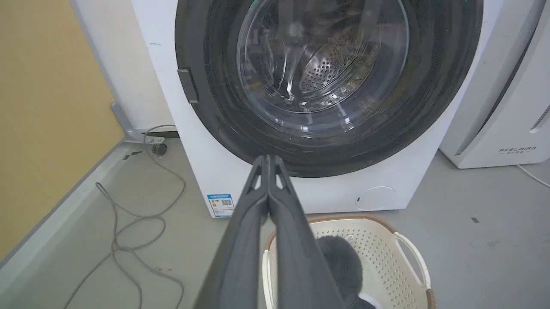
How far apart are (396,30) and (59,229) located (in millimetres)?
1148

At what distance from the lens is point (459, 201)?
67.1 centimetres

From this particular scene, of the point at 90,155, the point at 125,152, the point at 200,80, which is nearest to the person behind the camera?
the point at 200,80

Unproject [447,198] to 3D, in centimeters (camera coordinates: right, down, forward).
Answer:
(59.2, 16.5, 68.6)

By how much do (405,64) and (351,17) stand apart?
0.426 feet

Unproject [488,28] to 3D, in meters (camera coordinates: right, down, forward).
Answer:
(0.369, -0.206, 0.328)

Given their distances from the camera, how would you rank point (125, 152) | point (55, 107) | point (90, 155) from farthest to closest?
point (125, 152)
point (90, 155)
point (55, 107)

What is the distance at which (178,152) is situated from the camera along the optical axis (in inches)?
39.95

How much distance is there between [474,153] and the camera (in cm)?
71.4

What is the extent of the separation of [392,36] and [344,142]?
0.21 metres

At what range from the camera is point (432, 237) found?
58.5 centimetres

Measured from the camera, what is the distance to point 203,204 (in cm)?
75.0

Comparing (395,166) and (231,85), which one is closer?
(231,85)

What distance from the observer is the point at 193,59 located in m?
0.34

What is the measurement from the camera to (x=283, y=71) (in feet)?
1.40

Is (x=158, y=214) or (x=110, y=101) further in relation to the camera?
(x=110, y=101)

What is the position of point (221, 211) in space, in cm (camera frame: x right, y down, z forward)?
(-15.4, 18.9, 63.7)

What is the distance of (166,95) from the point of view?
0.41 m

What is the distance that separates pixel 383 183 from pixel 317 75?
34.4 cm

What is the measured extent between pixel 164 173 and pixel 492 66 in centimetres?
123.0

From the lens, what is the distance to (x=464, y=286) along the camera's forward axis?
47.8 cm

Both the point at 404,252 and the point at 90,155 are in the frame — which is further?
the point at 90,155

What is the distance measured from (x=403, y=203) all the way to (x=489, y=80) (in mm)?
468
